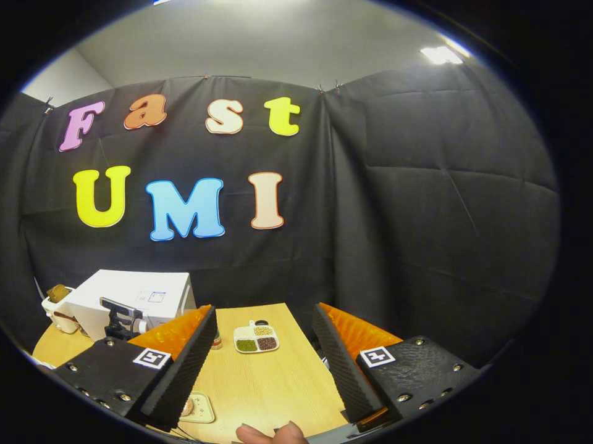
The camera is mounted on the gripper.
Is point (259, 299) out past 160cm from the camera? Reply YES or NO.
NO.
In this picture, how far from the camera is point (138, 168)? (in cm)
62.8cm.
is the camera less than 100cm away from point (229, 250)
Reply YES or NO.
YES.
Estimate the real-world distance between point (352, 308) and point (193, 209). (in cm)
89.2cm.
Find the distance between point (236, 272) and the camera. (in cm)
85.6cm.
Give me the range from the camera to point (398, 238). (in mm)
720mm.
